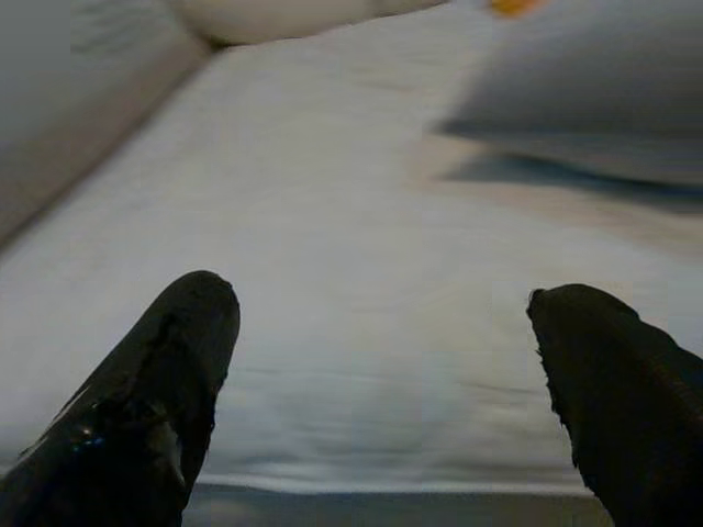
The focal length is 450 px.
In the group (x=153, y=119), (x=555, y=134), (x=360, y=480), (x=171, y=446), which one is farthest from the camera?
(x=153, y=119)

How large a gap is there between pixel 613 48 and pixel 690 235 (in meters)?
0.152

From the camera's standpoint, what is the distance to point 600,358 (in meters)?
0.078

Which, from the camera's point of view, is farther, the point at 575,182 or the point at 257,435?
the point at 575,182

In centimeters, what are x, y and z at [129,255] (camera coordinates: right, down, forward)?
(-22.9, -0.4, 45.8)

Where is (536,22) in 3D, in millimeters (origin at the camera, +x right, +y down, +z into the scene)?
(161, -205, 382)

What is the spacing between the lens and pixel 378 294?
1.138 ft

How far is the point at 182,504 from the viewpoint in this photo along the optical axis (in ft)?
0.229

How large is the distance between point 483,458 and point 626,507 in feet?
0.776

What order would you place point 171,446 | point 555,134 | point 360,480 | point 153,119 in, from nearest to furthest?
point 171,446, point 360,480, point 555,134, point 153,119

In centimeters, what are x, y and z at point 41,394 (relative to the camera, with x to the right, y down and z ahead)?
(-24.5, 10.7, 35.1)

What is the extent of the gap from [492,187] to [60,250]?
1.521 ft

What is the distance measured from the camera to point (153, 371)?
65 mm

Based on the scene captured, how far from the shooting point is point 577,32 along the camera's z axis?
0.348 metres

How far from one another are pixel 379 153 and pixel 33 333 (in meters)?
0.394

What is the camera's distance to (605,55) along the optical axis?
1.088 ft

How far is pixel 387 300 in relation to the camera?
1.121 ft

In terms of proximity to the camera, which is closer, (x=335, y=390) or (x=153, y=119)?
(x=335, y=390)

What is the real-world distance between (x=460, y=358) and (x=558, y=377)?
21.8 cm

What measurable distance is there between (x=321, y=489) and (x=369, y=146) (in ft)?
1.268

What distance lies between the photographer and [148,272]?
428 millimetres

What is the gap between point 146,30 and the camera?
873 mm

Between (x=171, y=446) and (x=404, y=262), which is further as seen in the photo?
(x=404, y=262)
